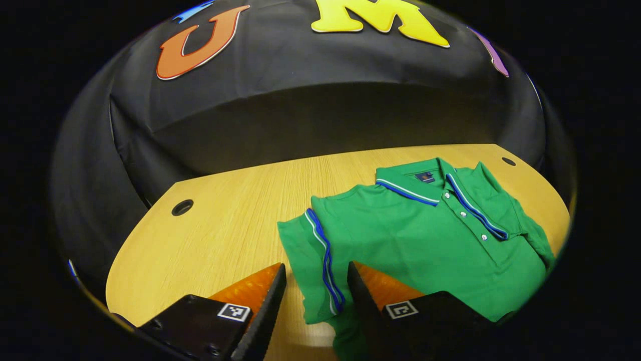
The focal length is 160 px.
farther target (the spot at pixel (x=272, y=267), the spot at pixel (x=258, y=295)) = spot at pixel (x=272, y=267)
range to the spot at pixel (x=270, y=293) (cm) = 8.0
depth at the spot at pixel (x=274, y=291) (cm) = 8.6
